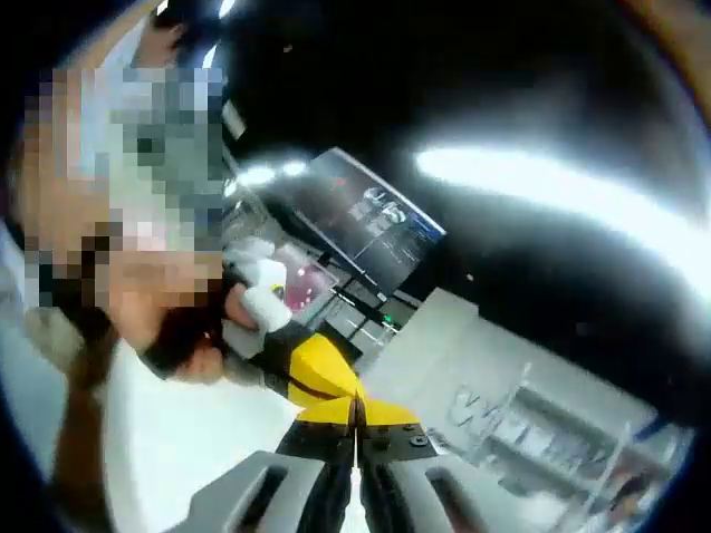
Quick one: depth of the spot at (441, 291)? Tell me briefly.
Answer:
Approximately 10.4 feet.
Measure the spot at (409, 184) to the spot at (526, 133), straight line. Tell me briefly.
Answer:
4.7 feet or so.
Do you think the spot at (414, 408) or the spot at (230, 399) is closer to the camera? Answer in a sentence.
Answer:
The nearer one is the spot at (230, 399).
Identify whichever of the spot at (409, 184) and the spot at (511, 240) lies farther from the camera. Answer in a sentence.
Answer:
The spot at (409, 184) is the farther one.
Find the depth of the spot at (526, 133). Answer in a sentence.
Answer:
I'd estimate 3.6 feet.
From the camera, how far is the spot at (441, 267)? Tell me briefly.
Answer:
Somewhere near 9.7 feet.
